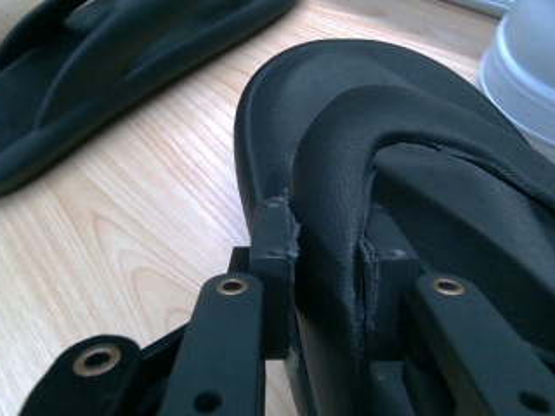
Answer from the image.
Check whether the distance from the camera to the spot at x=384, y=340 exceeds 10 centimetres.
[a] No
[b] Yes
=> [a]
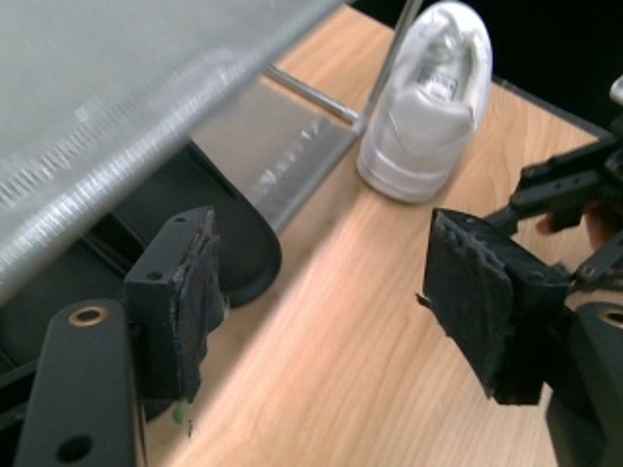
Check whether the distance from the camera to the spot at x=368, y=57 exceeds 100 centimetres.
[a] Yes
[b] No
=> [b]
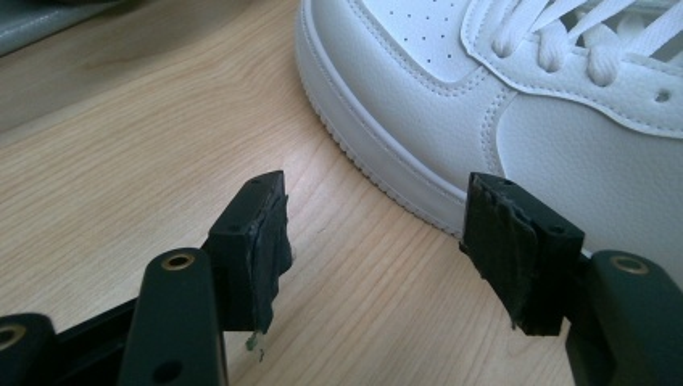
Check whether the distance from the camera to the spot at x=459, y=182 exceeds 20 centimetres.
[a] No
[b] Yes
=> [a]
